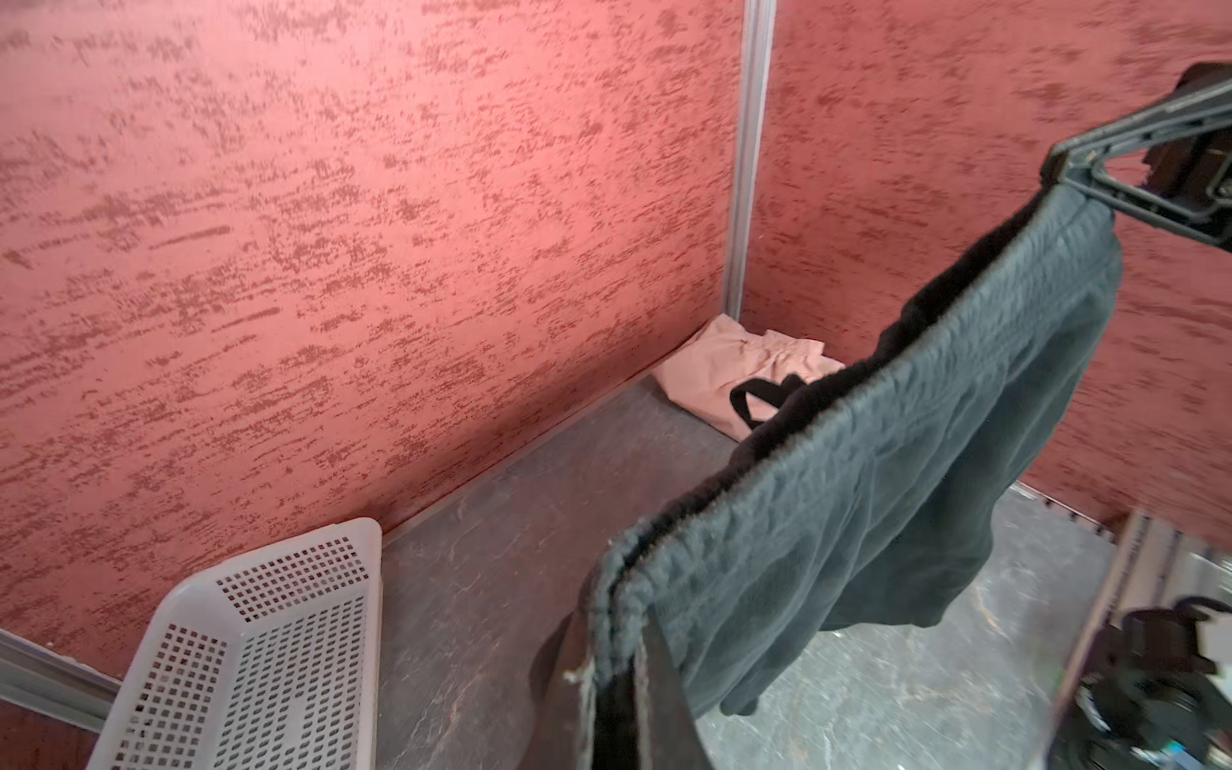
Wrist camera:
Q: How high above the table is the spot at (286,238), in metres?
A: 0.443 meters
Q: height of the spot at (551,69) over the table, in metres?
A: 0.534 meters
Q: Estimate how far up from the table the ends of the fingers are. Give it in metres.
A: 0.506 meters
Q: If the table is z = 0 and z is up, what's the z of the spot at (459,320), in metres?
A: 0.277 meters
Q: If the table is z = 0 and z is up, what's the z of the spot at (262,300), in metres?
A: 0.392 meters
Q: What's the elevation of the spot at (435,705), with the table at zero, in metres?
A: 0.000 meters
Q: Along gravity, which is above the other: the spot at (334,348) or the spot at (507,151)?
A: The spot at (507,151)
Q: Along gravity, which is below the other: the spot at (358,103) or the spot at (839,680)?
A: The spot at (839,680)
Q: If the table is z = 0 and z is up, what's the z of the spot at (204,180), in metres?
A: 0.507 meters
